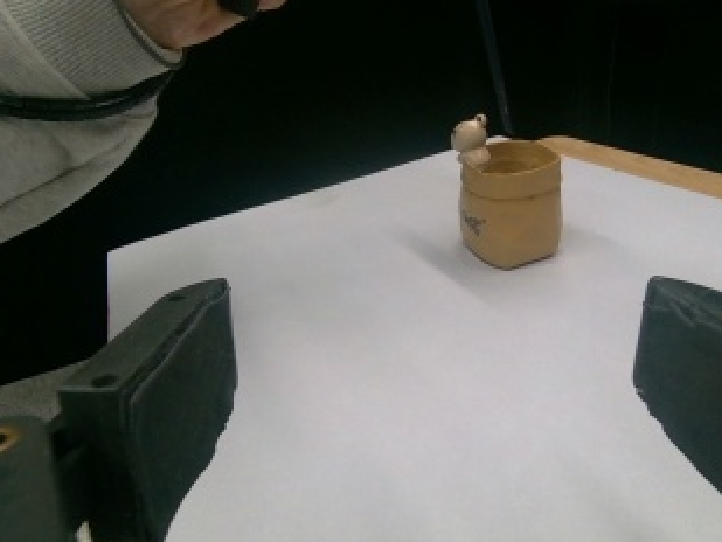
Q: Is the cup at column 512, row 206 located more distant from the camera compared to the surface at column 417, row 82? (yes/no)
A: No
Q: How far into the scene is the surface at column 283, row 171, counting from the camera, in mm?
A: Around 1197 millimetres
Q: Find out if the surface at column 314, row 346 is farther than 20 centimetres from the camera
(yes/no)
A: Yes
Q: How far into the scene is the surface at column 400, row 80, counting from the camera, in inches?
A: Around 44.9 inches
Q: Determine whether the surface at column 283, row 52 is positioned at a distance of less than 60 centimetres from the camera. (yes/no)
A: No
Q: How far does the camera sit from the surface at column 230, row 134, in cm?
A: Around 113.8 centimetres
